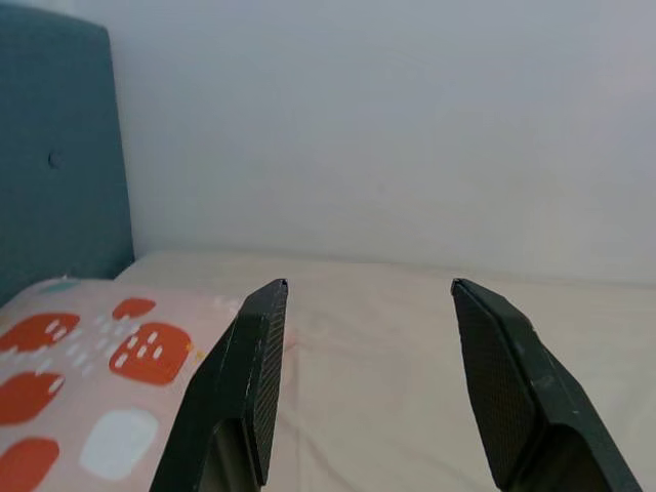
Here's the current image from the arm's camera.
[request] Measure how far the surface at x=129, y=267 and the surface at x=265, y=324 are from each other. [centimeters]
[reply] approx. 82.5 cm
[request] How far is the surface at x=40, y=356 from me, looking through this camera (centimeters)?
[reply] approx. 38.0 cm
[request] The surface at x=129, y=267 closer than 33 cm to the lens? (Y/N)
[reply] N
